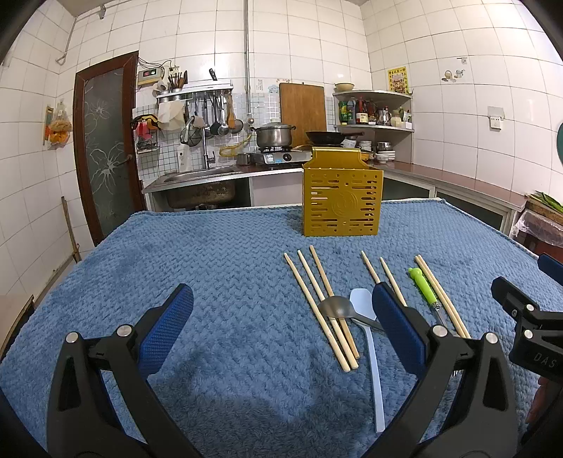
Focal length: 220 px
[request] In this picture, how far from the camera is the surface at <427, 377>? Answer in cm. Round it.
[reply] It's 4 cm away.
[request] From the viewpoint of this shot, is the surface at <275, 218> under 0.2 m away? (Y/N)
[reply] N
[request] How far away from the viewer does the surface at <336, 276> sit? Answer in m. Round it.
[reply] Somewhere near 0.29 m.
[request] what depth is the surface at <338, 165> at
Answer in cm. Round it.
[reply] The depth is 43 cm.
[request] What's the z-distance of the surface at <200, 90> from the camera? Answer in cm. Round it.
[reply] It's 130 cm away.
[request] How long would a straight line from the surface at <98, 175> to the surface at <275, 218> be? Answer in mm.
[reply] Around 1744 mm.
